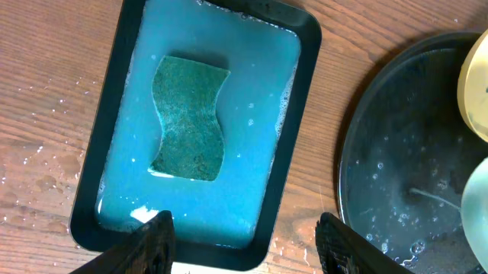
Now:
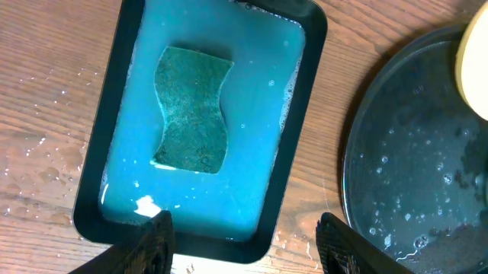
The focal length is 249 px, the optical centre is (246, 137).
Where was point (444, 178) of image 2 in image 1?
[439, 184]
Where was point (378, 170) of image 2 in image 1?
[374, 176]
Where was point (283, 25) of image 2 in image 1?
[278, 34]
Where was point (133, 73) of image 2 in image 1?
[130, 82]
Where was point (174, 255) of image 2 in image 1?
[173, 262]
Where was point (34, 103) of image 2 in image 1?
[32, 112]
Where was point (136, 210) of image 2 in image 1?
[133, 218]
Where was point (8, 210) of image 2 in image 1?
[5, 219]
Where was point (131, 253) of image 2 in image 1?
on the gripper
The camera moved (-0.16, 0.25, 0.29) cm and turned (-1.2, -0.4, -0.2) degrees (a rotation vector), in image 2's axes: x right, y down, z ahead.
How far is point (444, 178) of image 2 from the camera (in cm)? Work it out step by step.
In image 1: (439, 184)
Lens distortion: small
Corrected for the turn = (439, 184) rotated by (1.2, 0.4, 0.2) degrees = (441, 180)
Disparity in x = 441 - 444 = -3 px, too small to triangulate
Estimated depth ≈ 32.7 cm
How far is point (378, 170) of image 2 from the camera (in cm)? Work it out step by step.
In image 1: (374, 176)
Lens distortion: small
Corrected for the turn = (374, 176) rotated by (1.2, 0.4, 0.2) degrees = (376, 171)
Disparity in x = 376 - 378 = -2 px, too small to triangulate
Estimated depth ≈ 30.8 cm
